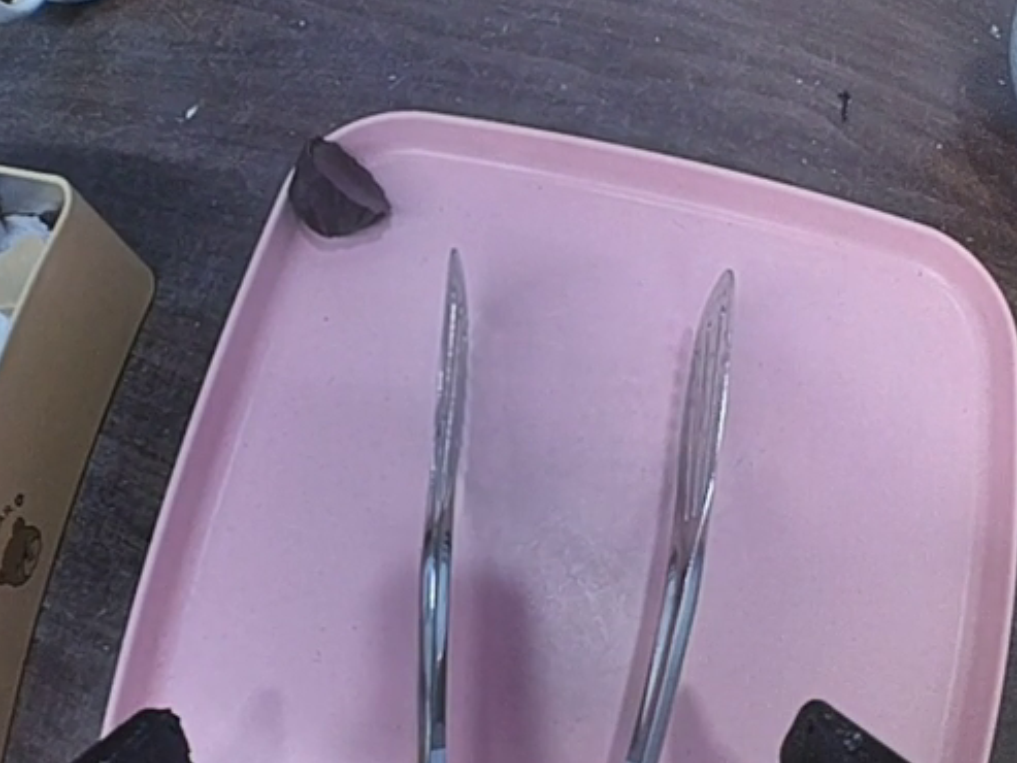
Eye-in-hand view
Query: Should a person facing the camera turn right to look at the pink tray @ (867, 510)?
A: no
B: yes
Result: A
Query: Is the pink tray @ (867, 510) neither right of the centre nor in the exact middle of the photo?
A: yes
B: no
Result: B
